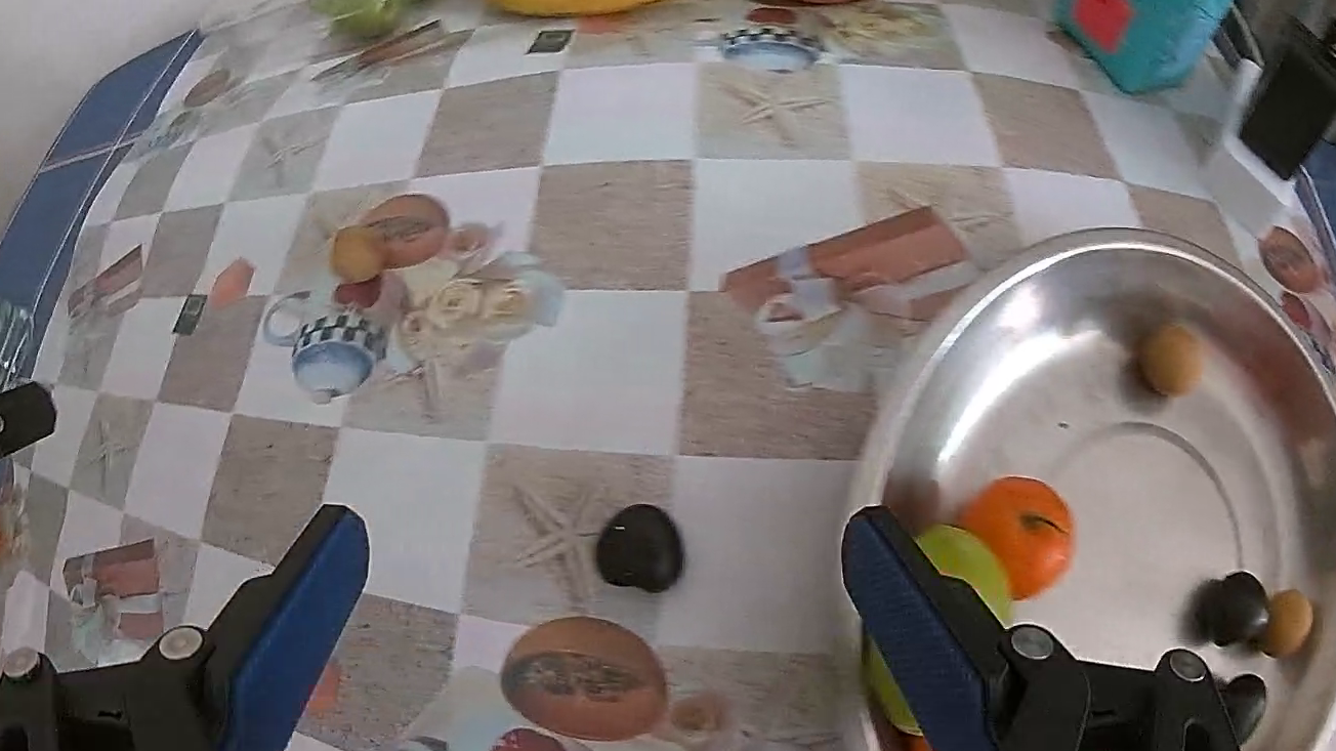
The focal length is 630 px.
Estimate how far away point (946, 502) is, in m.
0.171
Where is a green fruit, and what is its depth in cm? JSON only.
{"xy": [959, 553], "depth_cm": 13.1}
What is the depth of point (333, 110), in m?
0.324
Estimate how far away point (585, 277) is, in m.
0.238
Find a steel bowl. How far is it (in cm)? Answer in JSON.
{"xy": [1078, 303], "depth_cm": 17.2}
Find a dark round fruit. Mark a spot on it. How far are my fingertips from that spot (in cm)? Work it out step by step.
Where the fingertips would meet: at (605, 513), depth ≈ 12.9 cm
Dark round fruit: at (640, 548), depth ≈ 17.2 cm
Ahead = object depth - fingertip depth = 17.2 - 12.9 = 4.3 cm
Right of the fingertips ≈ 1.0 cm
Down from the fingertips ≈ 2.3 cm
Total distance = √(ahead² + right² + down²) = √(4.3² + 1.0² + 2.3²) = 5.0 cm
